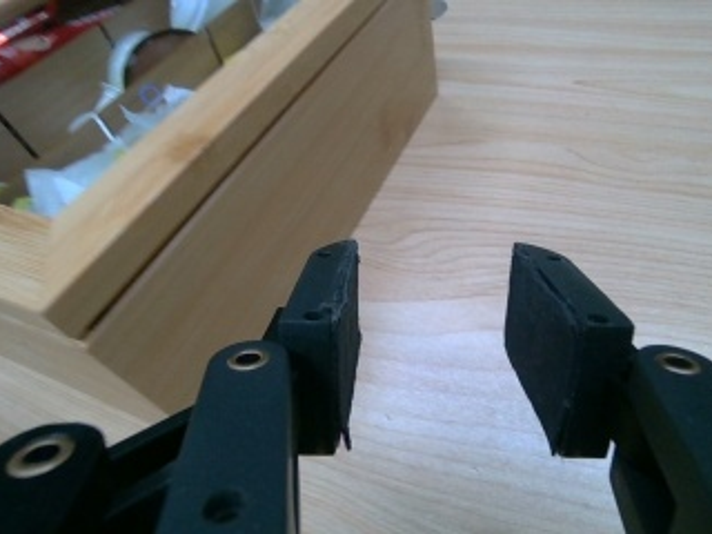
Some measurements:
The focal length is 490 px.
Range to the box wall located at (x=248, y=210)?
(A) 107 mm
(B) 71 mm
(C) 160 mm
C
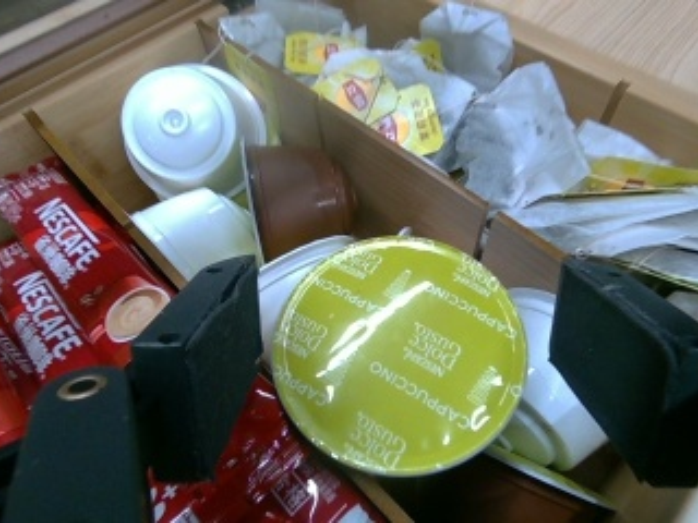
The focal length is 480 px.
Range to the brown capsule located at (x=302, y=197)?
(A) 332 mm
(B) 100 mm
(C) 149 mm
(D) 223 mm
C
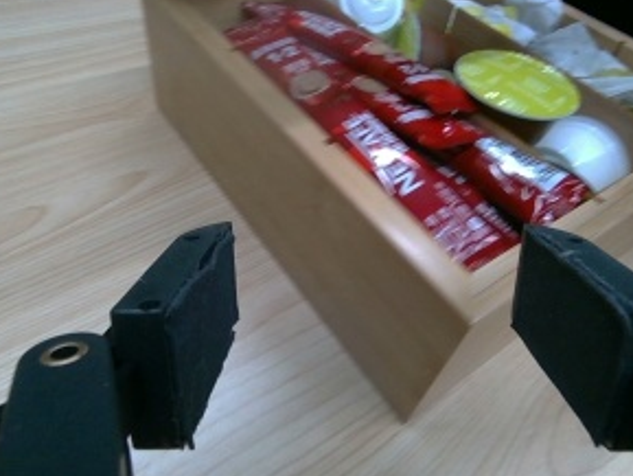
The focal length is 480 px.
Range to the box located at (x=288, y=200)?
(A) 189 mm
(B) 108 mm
A
